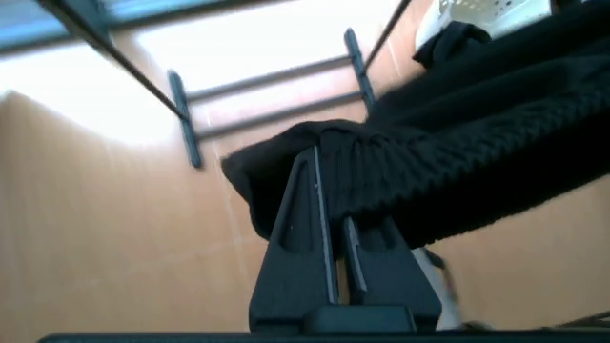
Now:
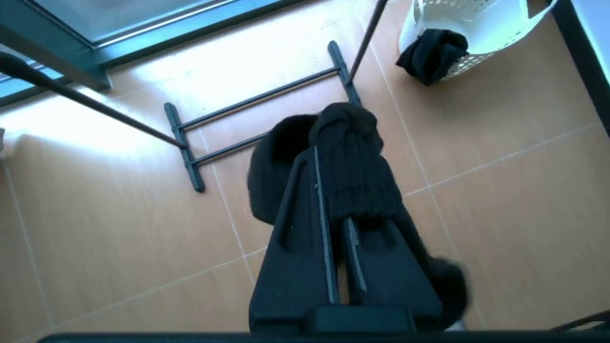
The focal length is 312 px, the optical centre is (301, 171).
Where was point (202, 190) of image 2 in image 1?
[199, 165]
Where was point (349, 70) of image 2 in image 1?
[364, 59]
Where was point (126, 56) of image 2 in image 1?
[134, 20]
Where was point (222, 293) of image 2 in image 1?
[210, 277]
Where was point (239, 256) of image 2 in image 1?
[232, 240]
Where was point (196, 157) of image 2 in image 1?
[197, 131]
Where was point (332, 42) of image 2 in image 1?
[349, 29]
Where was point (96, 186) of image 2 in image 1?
[86, 151]
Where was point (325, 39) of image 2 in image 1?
[343, 25]
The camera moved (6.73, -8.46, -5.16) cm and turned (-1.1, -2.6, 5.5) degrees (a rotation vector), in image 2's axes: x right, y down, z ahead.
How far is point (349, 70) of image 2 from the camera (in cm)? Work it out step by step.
Same point in image 1: (364, 59)
Lens distortion: small
Without the rotation = (364, 59) rotated by (1.1, 2.6, -5.5) degrees = (368, 45)
Shift in y = 45 - 70 = -25 px
Pixels from centre = 45 - 171 = -126 px
Depth = (focal length * move down - pixels from centre * move ahead) / shift = (312 * (-8.46) - (-126) * (-5.16)) / (-25) = (-2639.52 - 650.16) / (-25) = -3289.68 / (-25) = 131.6 cm
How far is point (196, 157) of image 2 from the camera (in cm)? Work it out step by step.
Same point in image 1: (197, 131)
Lens distortion: small
Without the rotation = (197, 131) rotated by (1.1, 2.6, -5.5) degrees = (209, 135)
Shift in y = 135 - 157 = -22 px
Pixels from centre = 135 - 171 = -36 px
Depth = (focal length * move down - pixels from centre * move ahead) / shift = (312 * (-8.46) - (-36) * (-5.16)) / (-22) = (-2639.52 - 185.76) / (-22) = -2825.28 / (-22) = 128.4 cm
